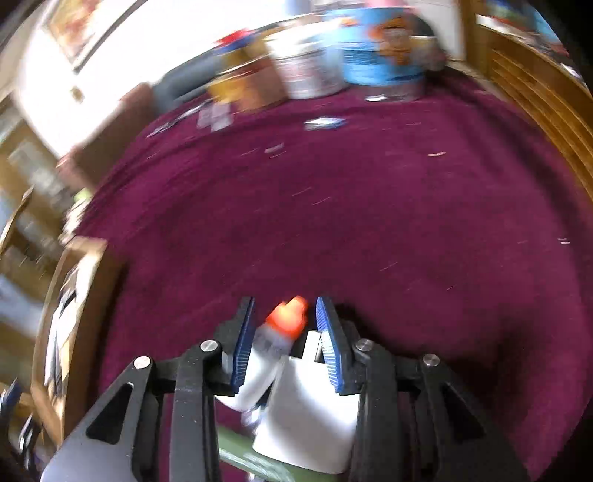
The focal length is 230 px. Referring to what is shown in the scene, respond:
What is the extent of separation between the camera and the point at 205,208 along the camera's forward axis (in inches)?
8.71

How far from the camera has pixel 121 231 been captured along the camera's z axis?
27.8cm

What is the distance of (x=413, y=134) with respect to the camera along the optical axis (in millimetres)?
177

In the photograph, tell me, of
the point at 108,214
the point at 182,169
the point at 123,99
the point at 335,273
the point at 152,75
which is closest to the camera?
the point at 335,273

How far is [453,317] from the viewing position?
10.0 centimetres

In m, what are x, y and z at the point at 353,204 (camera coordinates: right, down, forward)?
(0.051, -0.029, 0.163)

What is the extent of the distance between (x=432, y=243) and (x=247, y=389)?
14.0cm

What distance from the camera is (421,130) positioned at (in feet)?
0.576

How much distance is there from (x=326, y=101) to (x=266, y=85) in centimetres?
9.2

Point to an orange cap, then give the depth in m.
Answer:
(287, 319), 0.113 m

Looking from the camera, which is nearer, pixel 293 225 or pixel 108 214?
pixel 293 225

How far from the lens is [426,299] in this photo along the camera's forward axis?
4.40 inches

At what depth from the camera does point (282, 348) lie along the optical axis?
4.18 inches

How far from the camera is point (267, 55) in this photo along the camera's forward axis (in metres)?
0.235

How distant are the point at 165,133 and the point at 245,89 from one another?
0.889 ft

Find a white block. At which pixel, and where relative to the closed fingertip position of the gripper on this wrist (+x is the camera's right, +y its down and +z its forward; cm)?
[308, 415], offset (0.9, 4.1, -4.8)

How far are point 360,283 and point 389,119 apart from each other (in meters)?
0.182

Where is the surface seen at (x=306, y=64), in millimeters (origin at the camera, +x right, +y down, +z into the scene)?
(28, -234, 230)

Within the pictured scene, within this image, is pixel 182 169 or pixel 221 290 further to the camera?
pixel 182 169
